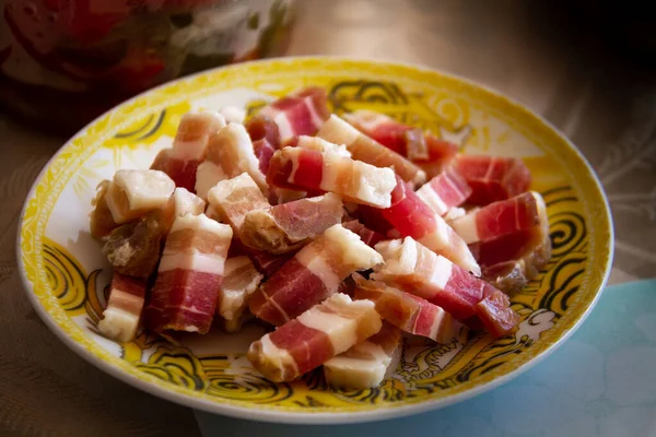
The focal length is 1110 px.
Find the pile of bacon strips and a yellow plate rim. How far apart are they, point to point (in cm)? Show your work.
Pile of bacon strips: at (317, 238), depth ≈ 35.3 cm
Yellow plate rim: at (309, 414), depth ≈ 31.1 cm
Gap in the image plane ≈ 4.9 cm
Depth gap = 35.3 - 31.1 = 4.2 cm
Total distance = √(gap in the image plane² + depth gap²) = √(4.9² + 4.2²) = 6.5 cm
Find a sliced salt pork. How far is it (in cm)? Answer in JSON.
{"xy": [431, 278], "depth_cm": 35.2}
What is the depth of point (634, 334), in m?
0.386
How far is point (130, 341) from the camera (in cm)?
34.1
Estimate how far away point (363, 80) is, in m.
0.458
